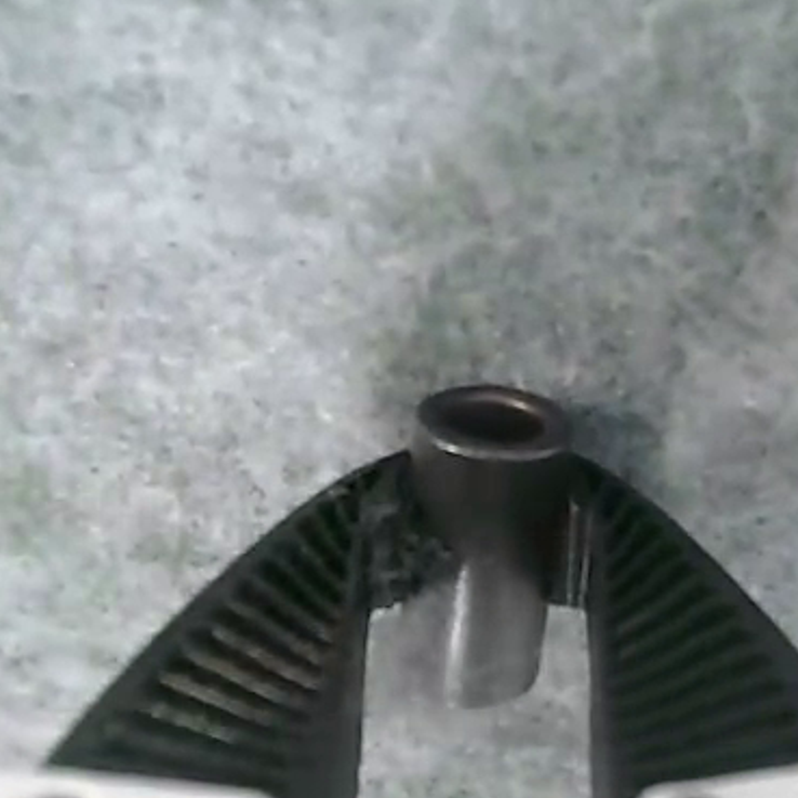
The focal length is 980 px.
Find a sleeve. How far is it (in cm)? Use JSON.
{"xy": [489, 442], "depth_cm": 10.6}
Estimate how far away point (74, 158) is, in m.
0.111
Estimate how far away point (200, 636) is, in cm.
9.3
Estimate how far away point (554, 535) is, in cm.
11.4
